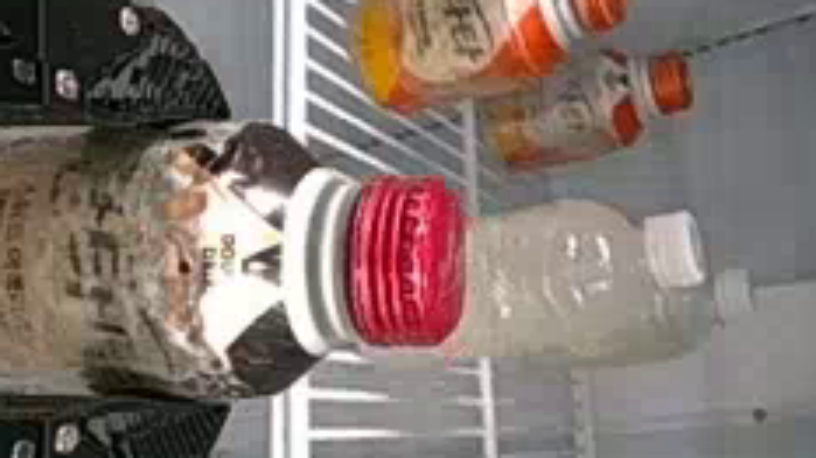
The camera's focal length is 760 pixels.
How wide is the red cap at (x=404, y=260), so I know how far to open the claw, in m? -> roughly 0.026m
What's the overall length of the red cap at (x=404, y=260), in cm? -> roughly 3.6cm
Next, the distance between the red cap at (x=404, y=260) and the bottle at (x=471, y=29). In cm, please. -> roughly 21.6cm
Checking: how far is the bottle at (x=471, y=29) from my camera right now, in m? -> roughly 0.350m
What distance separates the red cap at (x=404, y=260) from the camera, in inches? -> roughly 6.4in
